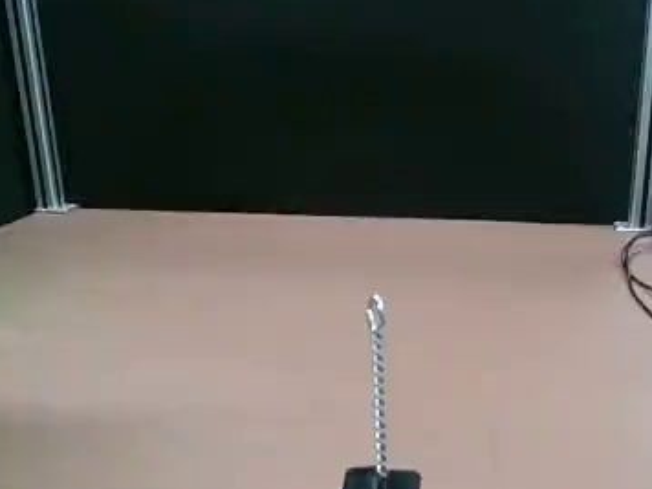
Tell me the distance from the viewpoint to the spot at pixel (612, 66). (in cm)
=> about 123.8 cm
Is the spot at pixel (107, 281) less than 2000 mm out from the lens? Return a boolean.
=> true
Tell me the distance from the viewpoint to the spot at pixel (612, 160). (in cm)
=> about 128.1 cm
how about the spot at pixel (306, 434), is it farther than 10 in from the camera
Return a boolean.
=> true
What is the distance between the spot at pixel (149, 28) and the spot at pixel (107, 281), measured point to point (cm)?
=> about 56.5 cm
